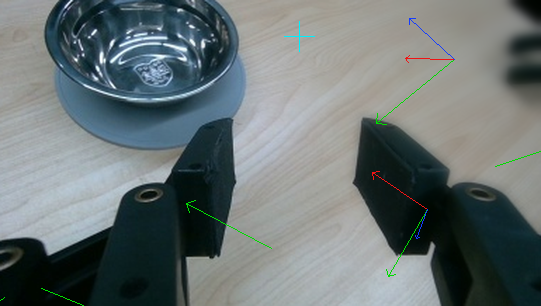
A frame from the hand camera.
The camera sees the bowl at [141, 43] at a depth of 28.2 cm.
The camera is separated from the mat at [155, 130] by 25.0 cm.
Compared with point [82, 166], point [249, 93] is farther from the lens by 6.5 cm.
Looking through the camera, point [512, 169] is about 32.1 cm away.
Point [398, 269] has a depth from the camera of 24.2 cm.
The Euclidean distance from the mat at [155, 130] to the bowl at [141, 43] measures 9.1 cm.
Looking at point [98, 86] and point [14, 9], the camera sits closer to point [98, 86].
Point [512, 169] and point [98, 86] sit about 39.9 cm from each other.
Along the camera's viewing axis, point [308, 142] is 28.1 cm out.
